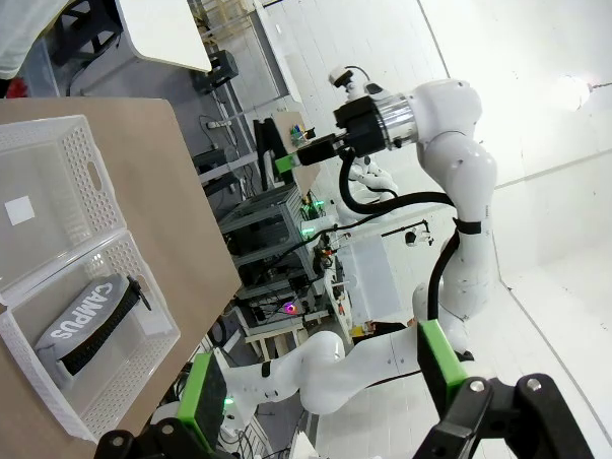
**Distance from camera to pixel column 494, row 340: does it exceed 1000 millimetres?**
Yes.

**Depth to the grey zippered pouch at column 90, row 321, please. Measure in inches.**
Approx. 17.5 inches.

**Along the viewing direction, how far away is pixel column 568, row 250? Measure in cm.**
Approx. 392.5 centimetres.

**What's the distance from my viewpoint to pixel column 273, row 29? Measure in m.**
Approx. 3.321 metres.

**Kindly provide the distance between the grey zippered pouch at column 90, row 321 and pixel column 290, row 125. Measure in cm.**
Approx. 195.3 centimetres.

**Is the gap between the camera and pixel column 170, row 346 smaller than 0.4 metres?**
No.

